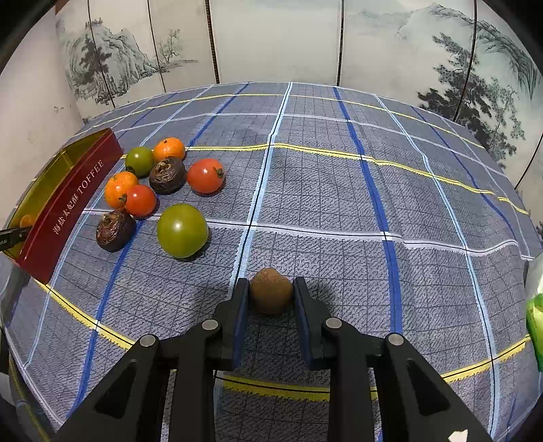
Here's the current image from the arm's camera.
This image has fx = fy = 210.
**Suppose the camera were aimed squarely at the large green tomato near (x=182, y=227). Which way, right or left, should it pan to center the small brown fruit near (x=270, y=289)?**
Right

**Which side of the small brown fruit near (x=270, y=289), right or left in the camera view, faces away from the large green tomato near (x=182, y=227)?**
Right

